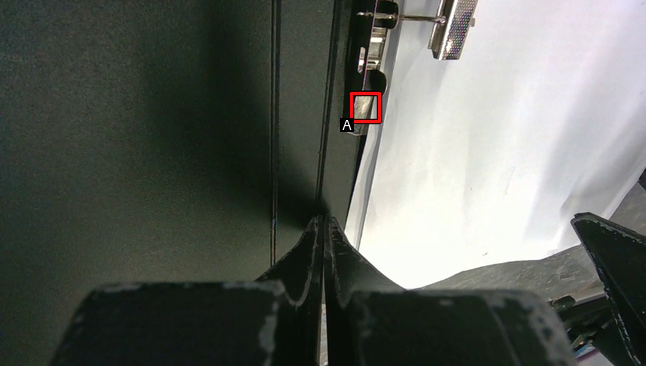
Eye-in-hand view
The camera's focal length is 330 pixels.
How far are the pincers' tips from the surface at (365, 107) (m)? 0.057
